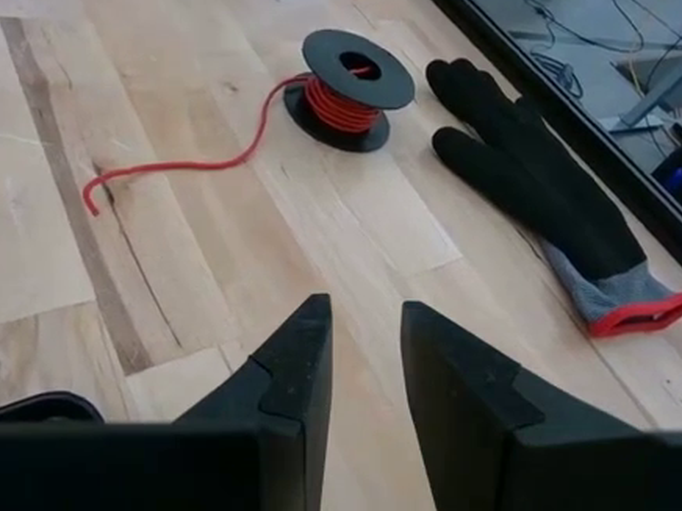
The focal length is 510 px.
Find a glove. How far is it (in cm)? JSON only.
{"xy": [515, 166], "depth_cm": 30.7}
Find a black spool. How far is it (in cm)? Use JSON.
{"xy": [338, 52], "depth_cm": 28.2}
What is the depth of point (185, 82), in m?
0.269
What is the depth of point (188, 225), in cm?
21.4
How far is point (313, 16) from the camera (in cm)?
36.6
